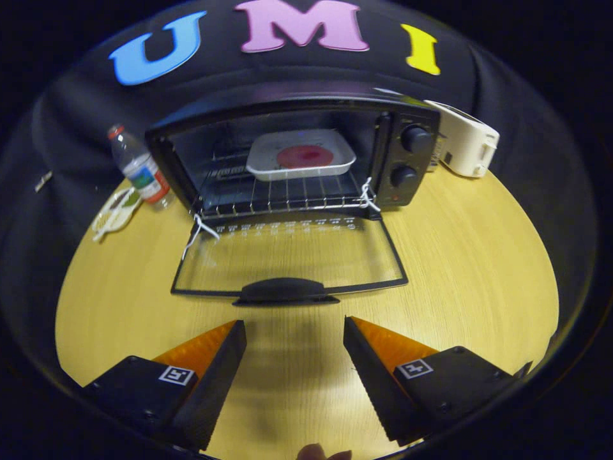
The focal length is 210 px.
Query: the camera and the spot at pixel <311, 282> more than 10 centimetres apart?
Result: Yes.
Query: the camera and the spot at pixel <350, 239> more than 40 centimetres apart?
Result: No.
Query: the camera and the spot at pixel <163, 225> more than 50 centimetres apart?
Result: No.
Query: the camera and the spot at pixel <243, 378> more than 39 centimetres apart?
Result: No.
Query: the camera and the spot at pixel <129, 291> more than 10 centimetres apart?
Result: Yes.
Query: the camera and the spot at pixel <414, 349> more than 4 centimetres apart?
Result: Yes.
